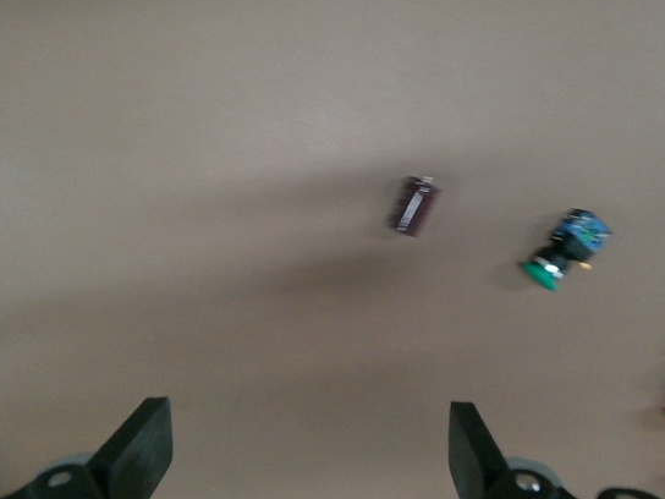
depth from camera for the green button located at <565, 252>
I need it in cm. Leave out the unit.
43.7
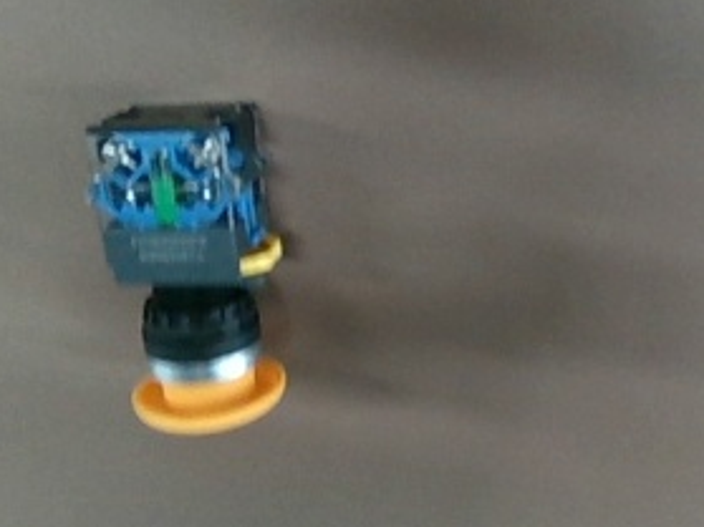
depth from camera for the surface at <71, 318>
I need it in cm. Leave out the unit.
28.6
